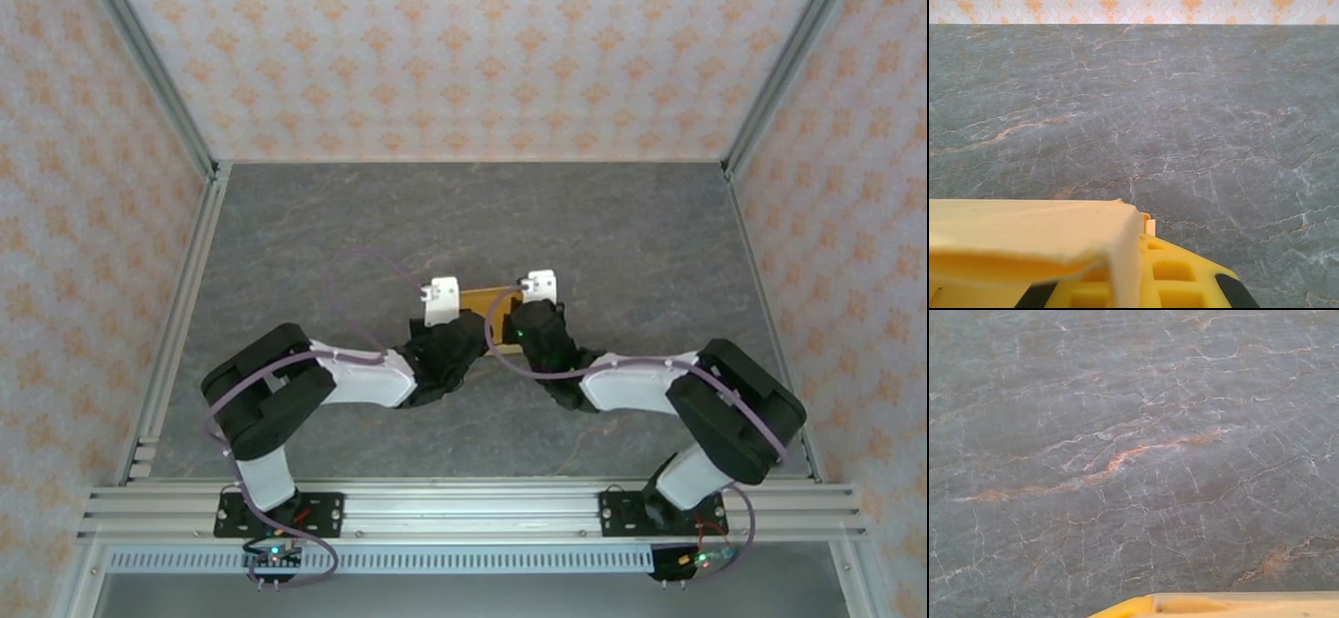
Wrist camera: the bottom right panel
**If I'm looking through this camera, how far away is pixel (943,517), in centimeters? Round it.**
It's roughly 22 centimetres from the lens.

**I want to know how far pixel (1049,567) is from the camera. (Unit: centimeters) Round it.**
About 20 centimetres.

**From the camera's point of view, is pixel (1138,493) more than 50 centimetres away?**
No

**Check: pixel (1033,315) nearer than 60 centimetres to camera?**
Yes

**If you stretched a string from pixel (1270,584) straight to pixel (1320,414), how long would it be, in centimeters? Round it.**
My estimate is 15 centimetres.

**How much distance separates the camera from pixel (1270,584), in centimeters? Round it.**
Looks like 19 centimetres.

**Need depth of pixel (1320,414) from the camera. (Unit: centimeters) Round it.**
Pixel (1320,414) sits about 28 centimetres away.

**How far back from the lens is pixel (1119,553), in centimeters? Round it.**
Pixel (1119,553) sits about 20 centimetres away.

